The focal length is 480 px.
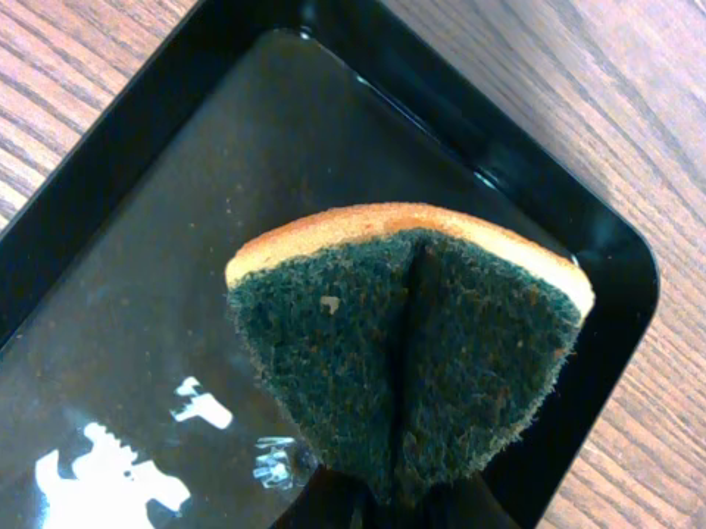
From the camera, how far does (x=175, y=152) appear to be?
0.18 m

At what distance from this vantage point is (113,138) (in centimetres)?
14.6

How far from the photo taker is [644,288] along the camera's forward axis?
173mm

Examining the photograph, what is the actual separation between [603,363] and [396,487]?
14.0 cm

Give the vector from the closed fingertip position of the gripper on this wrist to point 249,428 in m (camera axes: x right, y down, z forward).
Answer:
(-0.046, 0.027, 0.087)

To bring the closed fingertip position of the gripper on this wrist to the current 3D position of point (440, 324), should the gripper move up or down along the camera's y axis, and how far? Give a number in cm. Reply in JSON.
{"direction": "up", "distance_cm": 2.5}

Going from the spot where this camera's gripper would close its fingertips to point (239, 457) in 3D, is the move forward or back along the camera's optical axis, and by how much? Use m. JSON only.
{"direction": "forward", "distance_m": 0.086}

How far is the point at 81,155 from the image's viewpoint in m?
0.14

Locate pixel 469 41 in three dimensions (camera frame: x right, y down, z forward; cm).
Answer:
(5.1, -9.7, 20.4)

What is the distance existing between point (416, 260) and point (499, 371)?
0.02m

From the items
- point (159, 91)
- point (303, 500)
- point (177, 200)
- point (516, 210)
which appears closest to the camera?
point (303, 500)

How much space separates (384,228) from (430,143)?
0.451ft

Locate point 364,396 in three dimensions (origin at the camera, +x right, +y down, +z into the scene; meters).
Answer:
(0.002, 0.019, 0.070)

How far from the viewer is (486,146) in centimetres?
18.3

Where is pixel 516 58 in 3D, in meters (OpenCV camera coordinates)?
(0.074, -0.093, 0.208)

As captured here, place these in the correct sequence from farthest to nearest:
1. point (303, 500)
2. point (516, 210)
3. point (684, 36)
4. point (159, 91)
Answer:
point (684, 36) → point (516, 210) → point (159, 91) → point (303, 500)

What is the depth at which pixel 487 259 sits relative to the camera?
0.07 metres

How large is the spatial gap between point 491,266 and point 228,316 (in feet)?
0.44

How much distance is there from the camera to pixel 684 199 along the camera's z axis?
227 mm

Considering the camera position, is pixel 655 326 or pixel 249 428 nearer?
pixel 249 428

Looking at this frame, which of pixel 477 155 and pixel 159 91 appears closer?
pixel 159 91

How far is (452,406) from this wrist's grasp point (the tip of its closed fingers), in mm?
31

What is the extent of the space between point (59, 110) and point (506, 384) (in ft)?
0.58

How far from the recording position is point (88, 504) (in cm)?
17.1

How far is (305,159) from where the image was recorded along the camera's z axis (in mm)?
187

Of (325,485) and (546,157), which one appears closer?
(325,485)
